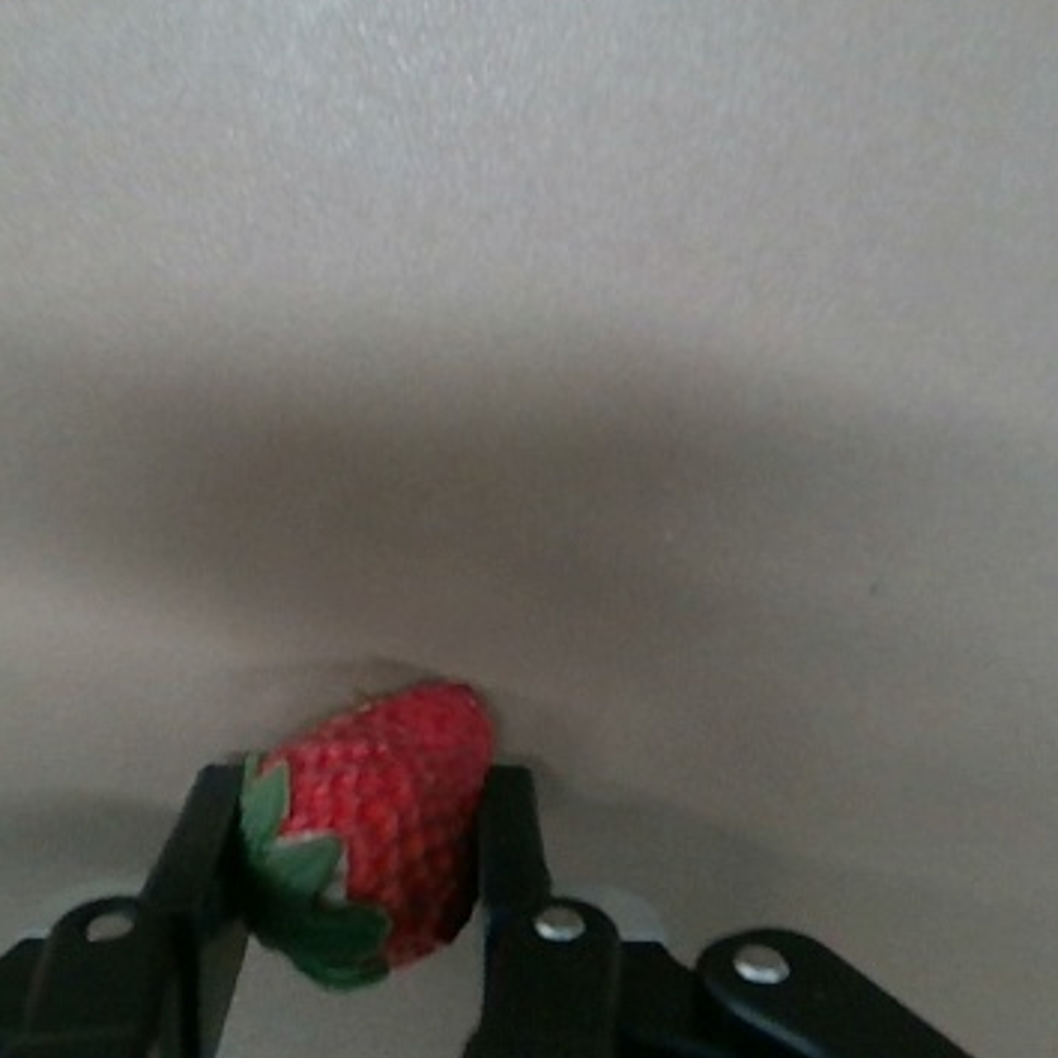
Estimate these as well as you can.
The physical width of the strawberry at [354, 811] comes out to 0.028 meters.
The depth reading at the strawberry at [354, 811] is 0.137 meters.
